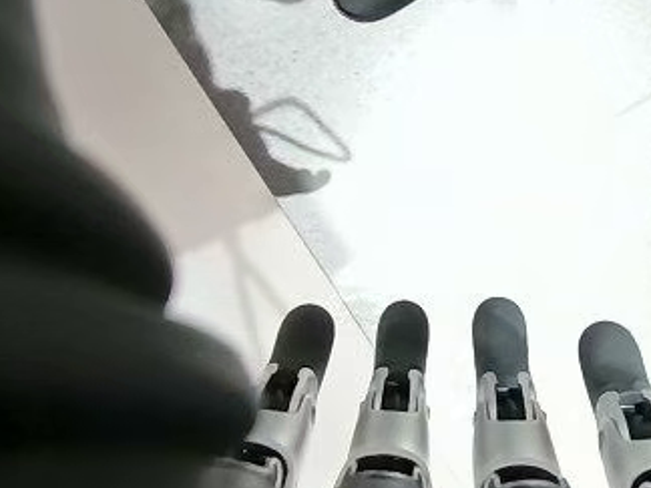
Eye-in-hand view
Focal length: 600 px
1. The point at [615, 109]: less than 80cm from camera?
Yes.
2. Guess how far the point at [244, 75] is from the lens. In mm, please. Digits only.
570
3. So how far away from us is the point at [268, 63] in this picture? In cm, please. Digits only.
56.6
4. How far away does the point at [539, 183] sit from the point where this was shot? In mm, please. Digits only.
563
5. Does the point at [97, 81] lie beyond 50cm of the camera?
No.
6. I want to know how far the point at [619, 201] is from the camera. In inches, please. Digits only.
22.0
